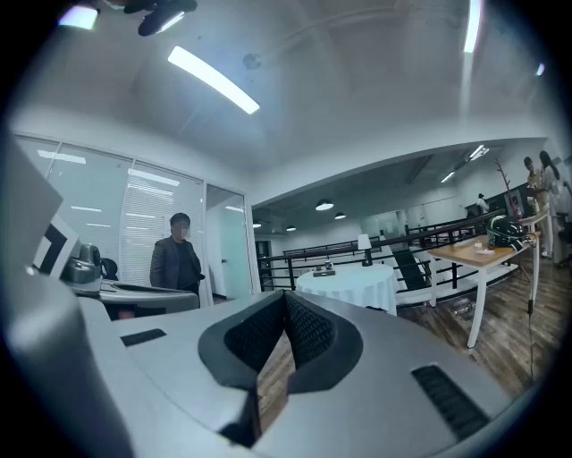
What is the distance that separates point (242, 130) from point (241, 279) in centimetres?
295.1

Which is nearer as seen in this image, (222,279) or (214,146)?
(214,146)

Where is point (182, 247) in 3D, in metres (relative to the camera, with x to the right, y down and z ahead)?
(-1.079, 0.215, 1.197)

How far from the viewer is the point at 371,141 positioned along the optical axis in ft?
5.81

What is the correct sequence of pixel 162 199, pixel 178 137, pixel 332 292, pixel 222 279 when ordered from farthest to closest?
pixel 222 279 → pixel 178 137 → pixel 162 199 → pixel 332 292

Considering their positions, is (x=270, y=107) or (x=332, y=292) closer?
(x=332, y=292)

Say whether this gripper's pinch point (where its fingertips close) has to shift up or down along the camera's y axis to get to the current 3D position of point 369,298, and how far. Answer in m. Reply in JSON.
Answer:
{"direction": "down", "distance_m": 0.474}

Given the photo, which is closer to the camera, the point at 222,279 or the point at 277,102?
the point at 277,102

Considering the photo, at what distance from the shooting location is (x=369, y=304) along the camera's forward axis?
0.83m

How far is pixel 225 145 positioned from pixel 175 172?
1.23m

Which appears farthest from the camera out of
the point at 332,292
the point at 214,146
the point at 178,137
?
the point at 214,146

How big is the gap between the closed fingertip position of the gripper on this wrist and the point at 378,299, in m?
1.12

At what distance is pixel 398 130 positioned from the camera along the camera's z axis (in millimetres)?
1533

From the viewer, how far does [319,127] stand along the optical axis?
2254mm

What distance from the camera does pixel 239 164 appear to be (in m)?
2.77

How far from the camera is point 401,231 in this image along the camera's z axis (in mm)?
5721

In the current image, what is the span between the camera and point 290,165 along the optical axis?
2526 millimetres

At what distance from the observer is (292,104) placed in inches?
74.56

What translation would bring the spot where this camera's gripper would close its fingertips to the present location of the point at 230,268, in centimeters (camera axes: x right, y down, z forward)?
(-125.4, 88.8, 271.3)

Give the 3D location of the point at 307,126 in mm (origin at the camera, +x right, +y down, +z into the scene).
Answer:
(433, -2045, 2382)

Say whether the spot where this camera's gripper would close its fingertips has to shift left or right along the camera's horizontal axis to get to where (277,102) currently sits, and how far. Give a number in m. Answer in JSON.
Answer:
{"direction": "left", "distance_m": 0.148}

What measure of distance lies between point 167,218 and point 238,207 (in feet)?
4.86

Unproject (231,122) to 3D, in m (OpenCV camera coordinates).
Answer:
(-0.958, -1.831, 1.928)

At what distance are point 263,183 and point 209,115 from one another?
5.430 ft

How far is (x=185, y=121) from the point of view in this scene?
156.0 cm

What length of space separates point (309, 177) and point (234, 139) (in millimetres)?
1676

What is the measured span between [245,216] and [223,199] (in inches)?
22.48
